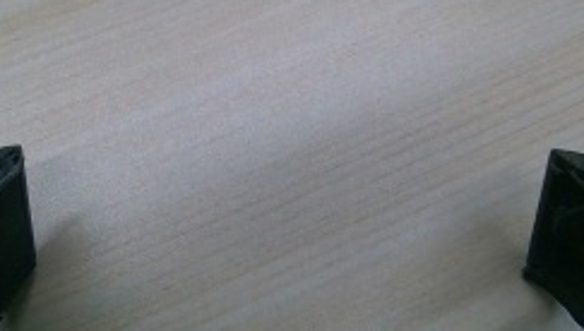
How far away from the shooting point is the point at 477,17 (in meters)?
0.126

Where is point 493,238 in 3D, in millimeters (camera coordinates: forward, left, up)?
(105, -38, -14)

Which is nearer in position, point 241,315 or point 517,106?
point 241,315

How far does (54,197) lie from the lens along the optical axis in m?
0.101

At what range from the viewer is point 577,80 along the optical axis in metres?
0.121

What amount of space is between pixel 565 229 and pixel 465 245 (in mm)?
24

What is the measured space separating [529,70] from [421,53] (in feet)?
0.078

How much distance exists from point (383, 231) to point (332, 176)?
0.014 m

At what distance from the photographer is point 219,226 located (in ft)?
0.333

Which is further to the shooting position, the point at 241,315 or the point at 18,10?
the point at 18,10

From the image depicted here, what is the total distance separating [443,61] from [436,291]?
0.052 m

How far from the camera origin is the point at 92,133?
0.106 metres

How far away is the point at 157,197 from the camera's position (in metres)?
0.103

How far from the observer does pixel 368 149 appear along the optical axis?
0.110 metres

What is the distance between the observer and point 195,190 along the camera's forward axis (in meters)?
0.104

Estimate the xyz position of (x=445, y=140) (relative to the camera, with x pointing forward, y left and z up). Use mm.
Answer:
(113, -32, 5)

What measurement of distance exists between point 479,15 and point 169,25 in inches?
2.87

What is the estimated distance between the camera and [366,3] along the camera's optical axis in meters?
0.126

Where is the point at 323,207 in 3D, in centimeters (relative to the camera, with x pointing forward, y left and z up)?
(10.4, -0.6, -0.8)

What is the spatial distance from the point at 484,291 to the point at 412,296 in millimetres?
13
